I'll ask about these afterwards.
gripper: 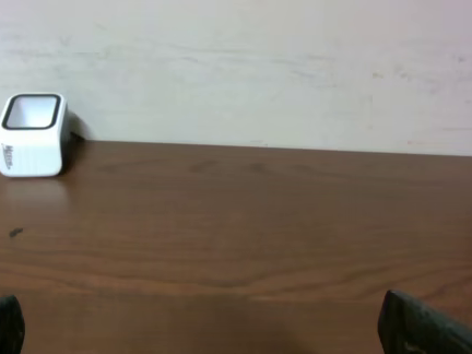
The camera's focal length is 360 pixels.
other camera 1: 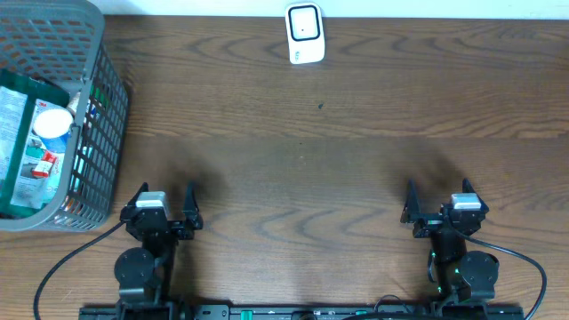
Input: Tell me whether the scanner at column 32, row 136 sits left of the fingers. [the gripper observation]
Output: yes
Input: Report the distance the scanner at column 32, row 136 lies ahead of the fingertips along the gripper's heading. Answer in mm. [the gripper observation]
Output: 381
